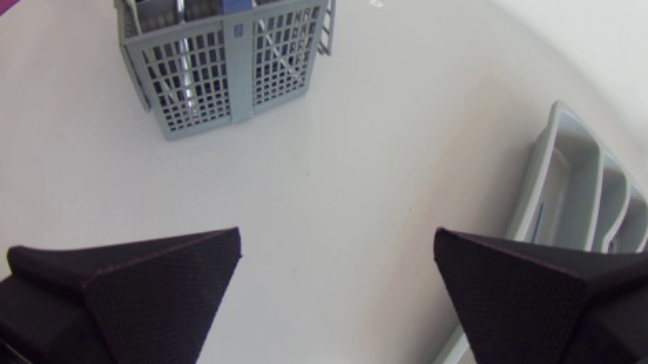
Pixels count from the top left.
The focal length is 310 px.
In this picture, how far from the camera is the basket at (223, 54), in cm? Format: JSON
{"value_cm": 19.1}
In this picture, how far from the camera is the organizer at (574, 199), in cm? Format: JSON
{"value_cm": 26.6}
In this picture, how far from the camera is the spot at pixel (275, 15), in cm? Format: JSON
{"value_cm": 18.2}
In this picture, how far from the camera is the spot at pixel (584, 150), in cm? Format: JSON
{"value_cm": 28.1}
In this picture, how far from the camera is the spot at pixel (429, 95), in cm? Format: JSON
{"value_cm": 32.4}
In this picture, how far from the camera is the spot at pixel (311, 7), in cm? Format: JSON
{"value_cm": 19.1}
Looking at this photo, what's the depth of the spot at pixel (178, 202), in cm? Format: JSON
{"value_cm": 22.9}
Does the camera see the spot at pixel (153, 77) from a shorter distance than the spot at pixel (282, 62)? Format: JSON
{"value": true}
